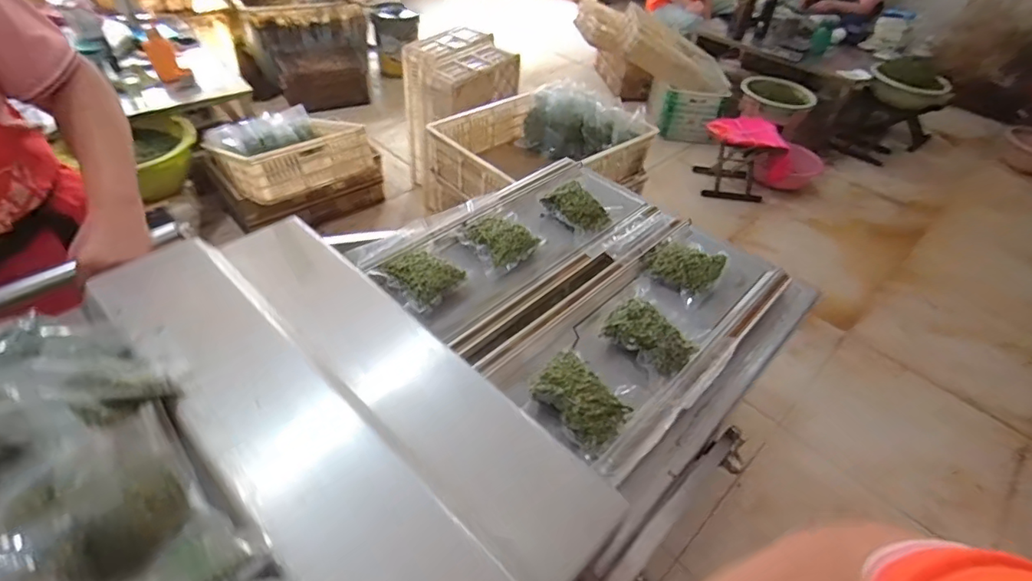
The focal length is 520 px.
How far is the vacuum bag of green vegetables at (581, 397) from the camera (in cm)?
70.7
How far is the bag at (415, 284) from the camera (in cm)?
86.0
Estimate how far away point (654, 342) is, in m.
0.773
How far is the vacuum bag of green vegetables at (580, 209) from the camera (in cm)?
103.5
